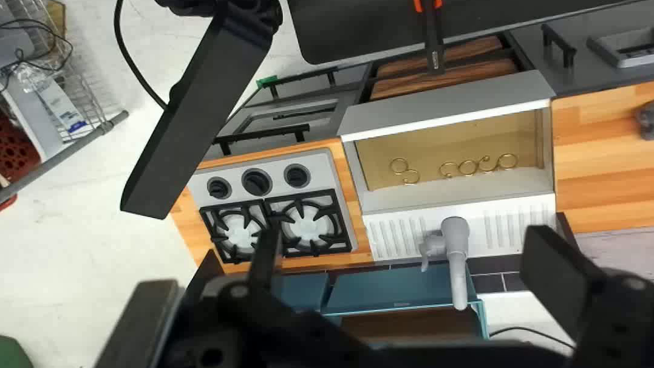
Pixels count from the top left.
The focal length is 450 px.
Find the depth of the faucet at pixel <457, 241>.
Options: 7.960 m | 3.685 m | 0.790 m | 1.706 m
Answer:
0.790 m
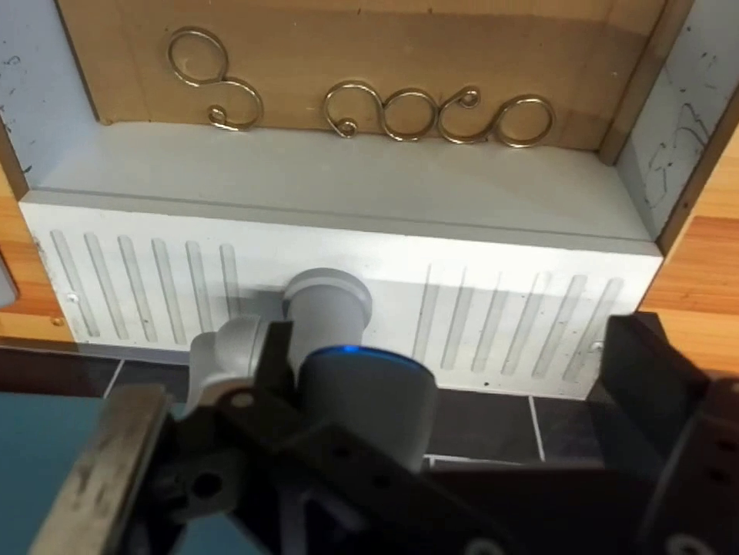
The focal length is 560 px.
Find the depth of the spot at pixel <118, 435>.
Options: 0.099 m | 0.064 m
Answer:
0.099 m
